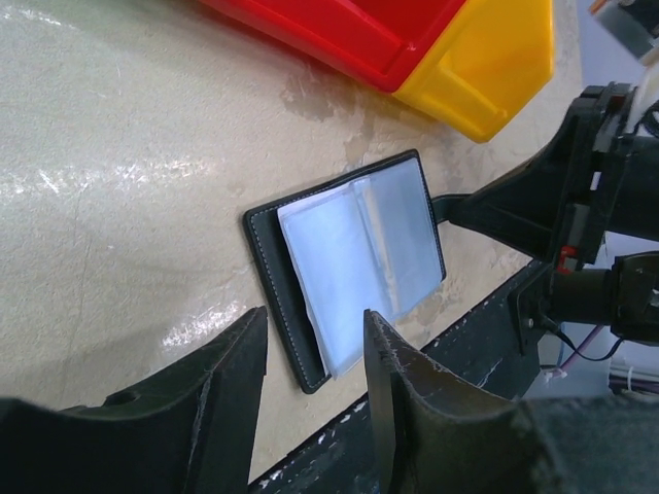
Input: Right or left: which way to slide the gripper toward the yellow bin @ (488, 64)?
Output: Pretty sure it's right.
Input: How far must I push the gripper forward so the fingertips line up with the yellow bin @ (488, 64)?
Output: About 22.8 centimetres.
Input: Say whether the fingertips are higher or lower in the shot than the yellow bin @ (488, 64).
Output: The fingertips are lower in the shot.
